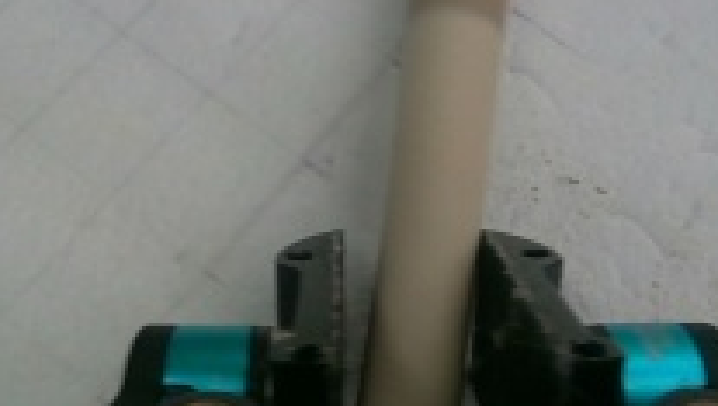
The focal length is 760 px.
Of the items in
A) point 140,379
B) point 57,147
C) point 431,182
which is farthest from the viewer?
point 57,147

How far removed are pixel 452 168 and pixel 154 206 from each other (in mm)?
48

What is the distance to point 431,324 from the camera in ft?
0.295

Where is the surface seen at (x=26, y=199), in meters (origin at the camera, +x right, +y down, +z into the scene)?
(-0.052, -0.001, 0.116)

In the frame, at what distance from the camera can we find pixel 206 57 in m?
0.127

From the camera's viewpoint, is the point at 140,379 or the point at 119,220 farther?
the point at 119,220

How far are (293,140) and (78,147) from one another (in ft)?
0.112

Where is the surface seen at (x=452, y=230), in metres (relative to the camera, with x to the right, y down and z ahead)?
(0.012, 0.004, 0.095)

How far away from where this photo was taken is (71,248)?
0.371 feet

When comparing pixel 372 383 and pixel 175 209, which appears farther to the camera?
pixel 175 209

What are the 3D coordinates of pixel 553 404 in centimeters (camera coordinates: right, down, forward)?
(1.8, 1.9, 6.9)

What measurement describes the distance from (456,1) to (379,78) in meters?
0.017

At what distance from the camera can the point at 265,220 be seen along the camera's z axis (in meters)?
0.116

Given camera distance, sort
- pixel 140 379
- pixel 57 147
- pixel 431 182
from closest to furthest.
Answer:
pixel 140 379 < pixel 431 182 < pixel 57 147

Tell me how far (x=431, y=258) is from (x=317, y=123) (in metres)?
0.039

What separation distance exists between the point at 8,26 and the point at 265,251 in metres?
0.060

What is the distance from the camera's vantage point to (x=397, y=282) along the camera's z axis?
9.3cm

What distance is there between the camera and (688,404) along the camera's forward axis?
0.066 m

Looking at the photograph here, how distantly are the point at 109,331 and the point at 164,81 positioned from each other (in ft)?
0.140

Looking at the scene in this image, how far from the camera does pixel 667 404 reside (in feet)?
0.218

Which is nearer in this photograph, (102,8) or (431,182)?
(431,182)

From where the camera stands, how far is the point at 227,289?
0.111m

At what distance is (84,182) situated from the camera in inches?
4.62
